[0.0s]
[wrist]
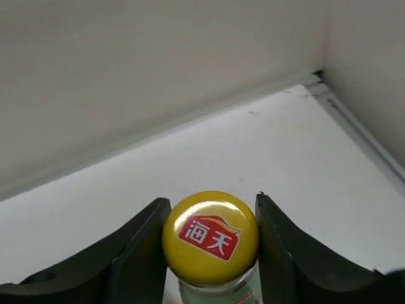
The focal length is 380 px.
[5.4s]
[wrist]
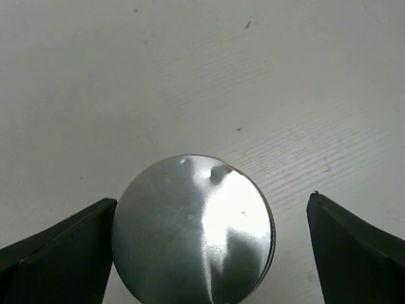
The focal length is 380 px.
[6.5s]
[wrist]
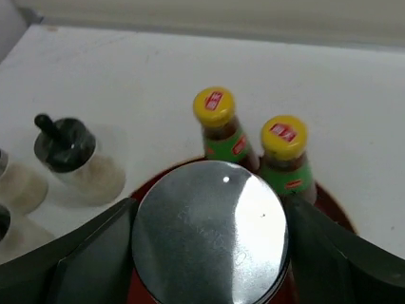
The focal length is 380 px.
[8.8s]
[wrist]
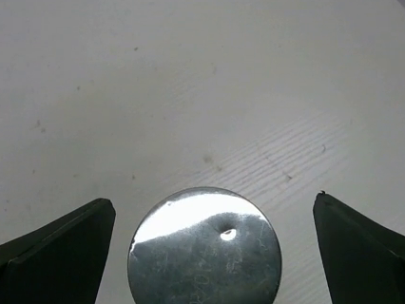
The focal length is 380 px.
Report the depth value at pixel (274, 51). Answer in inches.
13 inches
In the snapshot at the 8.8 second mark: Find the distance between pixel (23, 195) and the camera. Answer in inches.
12 inches
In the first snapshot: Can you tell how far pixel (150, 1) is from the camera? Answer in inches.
19 inches
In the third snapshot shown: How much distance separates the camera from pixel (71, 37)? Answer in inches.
28 inches
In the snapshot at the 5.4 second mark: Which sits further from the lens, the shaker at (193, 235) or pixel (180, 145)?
Pixel (180, 145)
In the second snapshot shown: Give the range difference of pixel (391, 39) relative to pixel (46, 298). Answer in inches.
8 inches
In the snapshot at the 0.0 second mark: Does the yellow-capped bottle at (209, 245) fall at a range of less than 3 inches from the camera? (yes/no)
No
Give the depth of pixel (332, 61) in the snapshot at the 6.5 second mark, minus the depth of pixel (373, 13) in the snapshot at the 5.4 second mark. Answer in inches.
9 inches
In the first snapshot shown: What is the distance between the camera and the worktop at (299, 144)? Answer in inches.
23 inches
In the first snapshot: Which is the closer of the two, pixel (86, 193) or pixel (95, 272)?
Pixel (95, 272)
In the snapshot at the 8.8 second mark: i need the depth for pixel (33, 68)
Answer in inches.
13 inches
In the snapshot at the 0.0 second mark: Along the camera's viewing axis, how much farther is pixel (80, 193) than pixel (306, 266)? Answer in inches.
20 inches
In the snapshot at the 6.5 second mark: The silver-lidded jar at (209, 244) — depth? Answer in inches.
5 inches
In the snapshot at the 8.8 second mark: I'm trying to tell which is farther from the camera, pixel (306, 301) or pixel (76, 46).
Pixel (76, 46)
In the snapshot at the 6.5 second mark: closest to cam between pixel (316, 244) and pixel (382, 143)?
Pixel (316, 244)
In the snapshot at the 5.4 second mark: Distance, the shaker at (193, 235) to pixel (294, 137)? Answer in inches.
7 inches
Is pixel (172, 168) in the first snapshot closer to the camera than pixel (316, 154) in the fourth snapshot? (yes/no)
No
